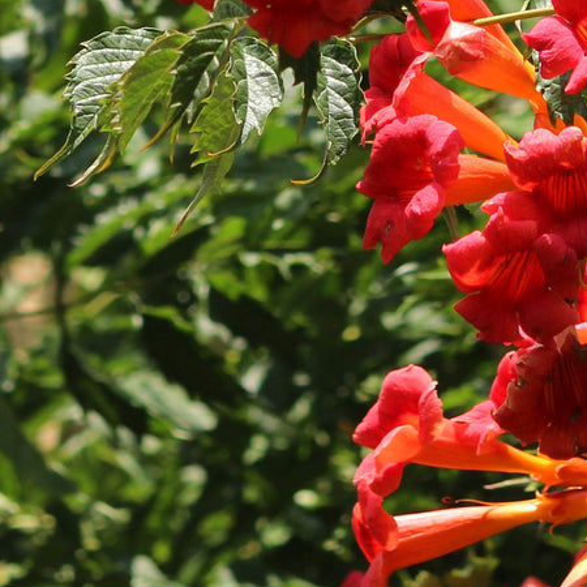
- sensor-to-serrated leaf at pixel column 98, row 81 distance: 53.7 centimetres
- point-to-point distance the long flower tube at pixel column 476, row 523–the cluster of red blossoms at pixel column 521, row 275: 11.3 centimetres
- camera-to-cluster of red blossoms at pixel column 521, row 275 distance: 50.3 centimetres
